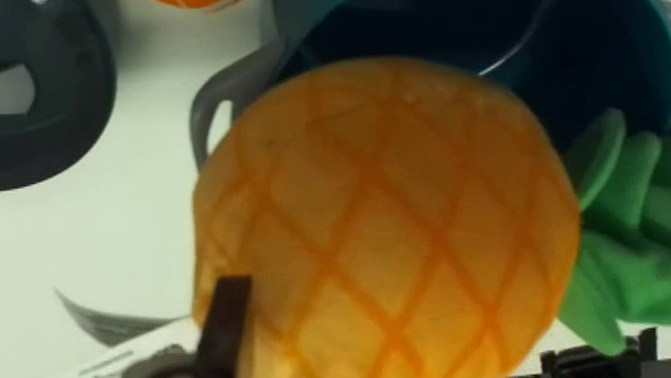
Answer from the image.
Seen from the camera, of the surface at column 213, row 196 and the surface at column 60, row 302 the further one is the surface at column 60, row 302.
Of the surface at column 617, row 362 and the surface at column 350, row 147, the one farther from the camera is the surface at column 617, row 362.
The surface at column 627, row 100 sits 230 millimetres from the camera.
Seen from the camera, the surface at column 402, row 343 lies at a depth of 158 millimetres.
In camera coordinates, the surface at column 327, row 149 has a depth of 162 millimetres.
The surface at column 60, row 302 lies at a distance from the surface at column 327, row 149 of about 256 millimetres.
